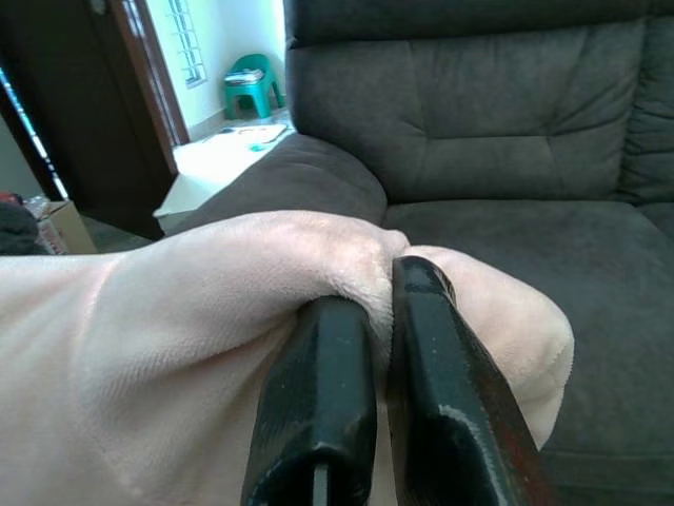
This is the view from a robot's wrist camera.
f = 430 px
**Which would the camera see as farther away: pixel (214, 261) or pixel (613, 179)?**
Pixel (613, 179).

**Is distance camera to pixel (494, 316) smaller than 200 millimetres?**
Yep.

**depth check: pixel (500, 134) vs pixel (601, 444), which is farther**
Pixel (500, 134).

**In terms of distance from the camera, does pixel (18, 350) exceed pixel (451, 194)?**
Nope.

